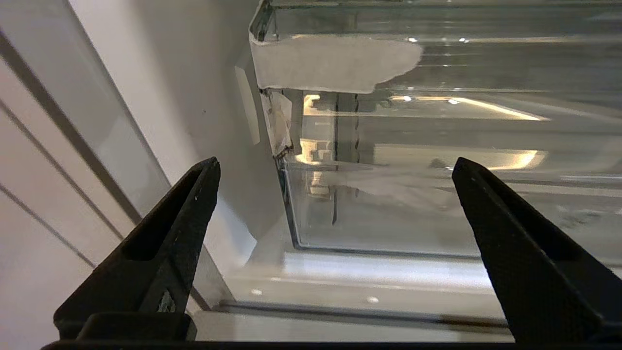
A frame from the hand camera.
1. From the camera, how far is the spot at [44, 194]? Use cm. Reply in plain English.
Somewhere near 18.9 cm.
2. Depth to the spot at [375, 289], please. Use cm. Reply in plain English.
19.7 cm.
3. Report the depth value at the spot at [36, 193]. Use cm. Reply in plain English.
Estimated at 18.8 cm.
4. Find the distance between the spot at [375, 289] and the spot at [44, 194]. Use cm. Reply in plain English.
Estimated: 21.2 cm.
